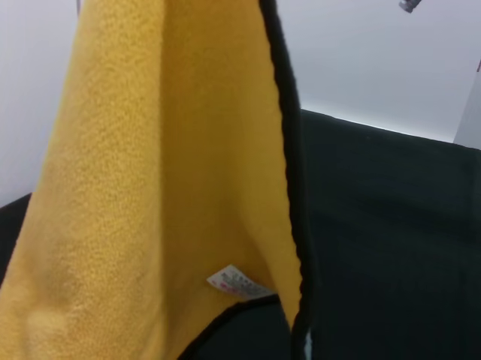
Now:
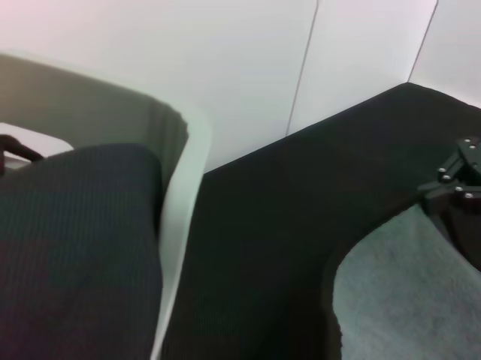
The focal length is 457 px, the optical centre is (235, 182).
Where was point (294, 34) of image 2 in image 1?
[55, 46]
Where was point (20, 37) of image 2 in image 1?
out of view
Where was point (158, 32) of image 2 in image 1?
out of view
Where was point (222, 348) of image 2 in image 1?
out of view
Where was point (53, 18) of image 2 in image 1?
out of view
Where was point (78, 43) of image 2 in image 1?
out of view
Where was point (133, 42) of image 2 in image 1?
out of view
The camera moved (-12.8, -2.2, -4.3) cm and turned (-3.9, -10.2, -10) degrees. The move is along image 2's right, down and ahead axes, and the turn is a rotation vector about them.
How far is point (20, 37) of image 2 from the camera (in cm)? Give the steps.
Match in image 1: out of view, so can't triangulate
Estimated depth ≈ 29.7 cm
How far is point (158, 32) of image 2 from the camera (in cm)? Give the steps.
Match in image 1: out of view, so can't triangulate
Estimated depth ≈ 36.8 cm
